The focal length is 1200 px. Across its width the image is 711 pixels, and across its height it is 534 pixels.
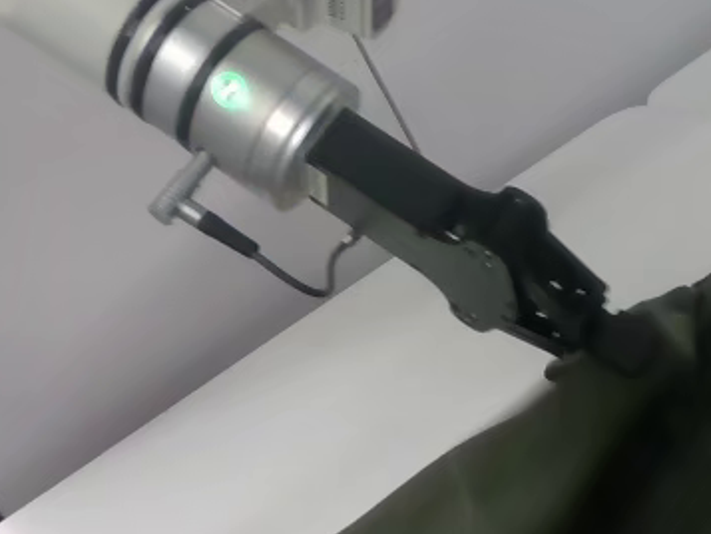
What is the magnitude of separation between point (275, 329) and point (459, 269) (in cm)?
39.0

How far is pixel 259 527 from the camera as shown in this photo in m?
0.631

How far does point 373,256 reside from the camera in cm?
87.5

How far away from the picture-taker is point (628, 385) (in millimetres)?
529

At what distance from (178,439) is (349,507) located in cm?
20.6

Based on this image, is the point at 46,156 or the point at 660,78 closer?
the point at 46,156

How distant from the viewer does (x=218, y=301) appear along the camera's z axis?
0.855 m

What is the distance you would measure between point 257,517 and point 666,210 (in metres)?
0.292

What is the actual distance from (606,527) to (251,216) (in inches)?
16.71

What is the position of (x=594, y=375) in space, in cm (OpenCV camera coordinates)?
(10.6, 4.8, 53.4)

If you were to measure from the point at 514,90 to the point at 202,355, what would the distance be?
296 mm

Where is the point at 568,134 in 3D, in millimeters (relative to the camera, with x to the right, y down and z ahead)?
(159, -99, 899)

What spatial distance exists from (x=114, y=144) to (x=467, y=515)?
1.291 ft

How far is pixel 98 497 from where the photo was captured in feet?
2.511

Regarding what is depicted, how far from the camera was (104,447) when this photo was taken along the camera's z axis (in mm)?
860

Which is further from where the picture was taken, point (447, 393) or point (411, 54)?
point (411, 54)

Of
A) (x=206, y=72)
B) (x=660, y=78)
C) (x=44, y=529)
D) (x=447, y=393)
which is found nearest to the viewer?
(x=206, y=72)

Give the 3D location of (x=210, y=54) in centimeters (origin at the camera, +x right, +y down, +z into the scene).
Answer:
(-6.0, -8.7, 49.8)

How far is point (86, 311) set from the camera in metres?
0.831

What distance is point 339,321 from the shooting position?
0.804 metres

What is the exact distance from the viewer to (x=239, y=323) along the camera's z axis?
86.3cm

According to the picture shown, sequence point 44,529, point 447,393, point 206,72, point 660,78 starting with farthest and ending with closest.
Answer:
1. point 660,78
2. point 44,529
3. point 447,393
4. point 206,72
